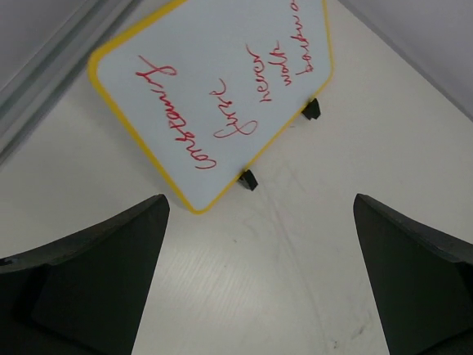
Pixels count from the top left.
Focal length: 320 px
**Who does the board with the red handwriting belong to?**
I can't tell from the photo who owns it.

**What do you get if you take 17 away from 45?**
28

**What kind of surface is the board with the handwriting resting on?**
A plain, pale grey surface

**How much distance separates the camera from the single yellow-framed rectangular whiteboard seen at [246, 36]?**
About 0.339 m

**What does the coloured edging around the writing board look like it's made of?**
Probably plastic

